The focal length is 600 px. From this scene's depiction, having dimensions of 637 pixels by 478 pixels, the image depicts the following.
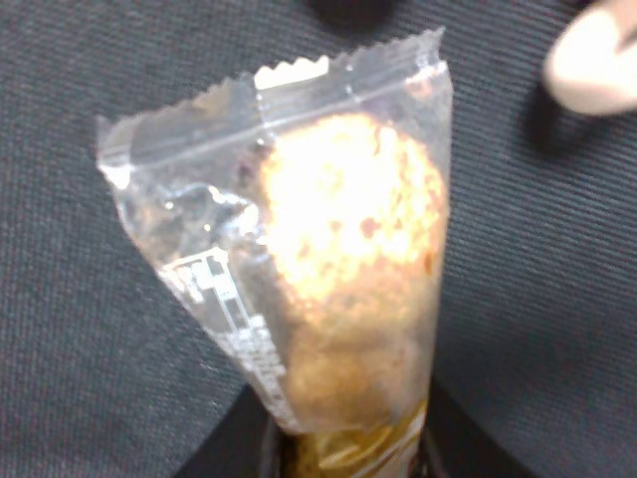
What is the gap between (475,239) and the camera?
0.164 metres

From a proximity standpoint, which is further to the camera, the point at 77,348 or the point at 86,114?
the point at 77,348

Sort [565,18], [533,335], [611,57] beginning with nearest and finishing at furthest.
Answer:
[611,57], [565,18], [533,335]

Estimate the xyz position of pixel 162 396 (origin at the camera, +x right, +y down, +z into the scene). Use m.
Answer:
(-0.046, 0.046, 0.180)

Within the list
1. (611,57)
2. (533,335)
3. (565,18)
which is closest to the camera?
(611,57)

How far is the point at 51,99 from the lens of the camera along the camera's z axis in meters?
0.154

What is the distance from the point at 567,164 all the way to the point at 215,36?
9.5 centimetres

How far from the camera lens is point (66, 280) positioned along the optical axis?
0.554ft

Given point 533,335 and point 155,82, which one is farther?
point 533,335

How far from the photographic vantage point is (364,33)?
0.148m

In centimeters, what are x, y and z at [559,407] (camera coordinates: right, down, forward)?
(7.0, 4.9, 17.9)

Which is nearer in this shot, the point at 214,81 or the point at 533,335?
the point at 214,81

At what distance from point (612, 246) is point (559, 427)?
5.7cm

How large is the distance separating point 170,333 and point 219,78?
7.2 cm

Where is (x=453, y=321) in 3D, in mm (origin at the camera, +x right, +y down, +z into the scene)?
(38, 23, 172)

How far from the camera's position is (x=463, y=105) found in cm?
15.4

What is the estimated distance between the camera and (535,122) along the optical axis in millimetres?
155

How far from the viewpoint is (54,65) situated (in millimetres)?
151

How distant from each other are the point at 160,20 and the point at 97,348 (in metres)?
0.092

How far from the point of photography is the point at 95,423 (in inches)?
7.19

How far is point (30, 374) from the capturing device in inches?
7.00

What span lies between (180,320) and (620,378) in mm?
127

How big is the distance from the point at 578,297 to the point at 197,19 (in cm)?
12.4
